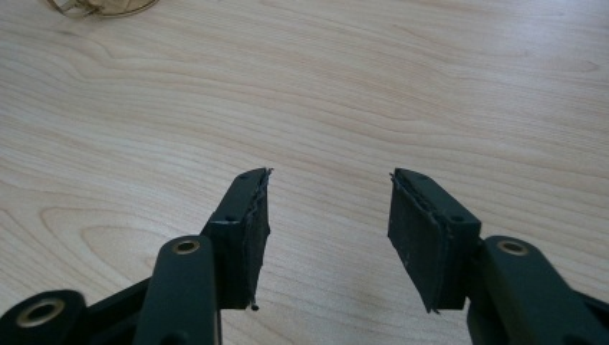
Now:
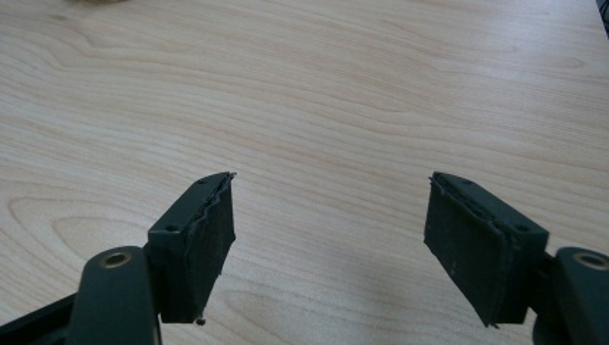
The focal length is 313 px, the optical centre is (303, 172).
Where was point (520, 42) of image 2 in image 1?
[532, 45]
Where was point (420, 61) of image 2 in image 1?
[430, 67]
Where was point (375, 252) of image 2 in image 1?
[385, 261]
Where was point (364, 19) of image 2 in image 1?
[374, 24]
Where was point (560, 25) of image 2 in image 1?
[575, 26]
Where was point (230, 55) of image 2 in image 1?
[243, 64]
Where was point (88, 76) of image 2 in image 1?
[107, 87]
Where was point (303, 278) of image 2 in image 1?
[316, 286]
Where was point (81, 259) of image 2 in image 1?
[107, 266]
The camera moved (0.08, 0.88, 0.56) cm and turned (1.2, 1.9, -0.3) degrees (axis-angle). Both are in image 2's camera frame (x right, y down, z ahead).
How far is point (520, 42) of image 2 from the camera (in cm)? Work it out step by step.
In image 1: (532, 45)
Lens distortion: small
Corrected for the turn = (532, 45) rotated by (-1.2, -1.9, 0.3) degrees = (515, 57)
Disparity in y = 57 - 42 = 15 px
Pixels from centre = 57 - 172 = -115 px
Depth = (focal length * move down - pixels from centre * move ahead) / disparity = (313 * 0.88 - (-115) * 0.56) / 15 = (275.44 - (-64.4)) / 15 = 339.84 / 15 = 22.7 cm
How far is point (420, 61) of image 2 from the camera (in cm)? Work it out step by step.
In image 1: (430, 67)
Lens distortion: small
Corrected for the turn = (430, 67) rotated by (-1.2, -1.9, 0.3) degrees = (418, 76)
Disparity in y = 76 - 61 = 15 px
Pixels from centre = 76 - 172 = -96 px
Depth = (focal length * move down - pixels from centre * move ahead) / disparity = (313 * 0.88 - (-96) * 0.56) / 15 = (275.44 - (-53.76)) / 15 = 329.2 / 15 = 21.9 cm
